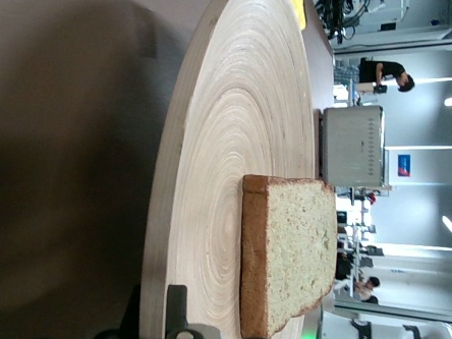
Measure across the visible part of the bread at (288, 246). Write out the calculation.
Real size ≈ 10.2 cm
Edges: (287, 321), (290, 180)
Size in the image = √((290 − 287)² + (321 − 180)²) = 141 px
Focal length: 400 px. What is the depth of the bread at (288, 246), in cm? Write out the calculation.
Distance = focal length × real size ÷ size in the image = 400 × 10.2 ÷ 141 = 28.9 cm
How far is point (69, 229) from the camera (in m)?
0.17
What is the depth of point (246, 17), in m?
0.21
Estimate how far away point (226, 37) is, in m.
0.20
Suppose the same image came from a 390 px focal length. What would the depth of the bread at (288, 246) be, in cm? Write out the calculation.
Distance = focal length × real size ÷ size in the image = 390 × 10.2 ÷ 141 = 28.2 cm
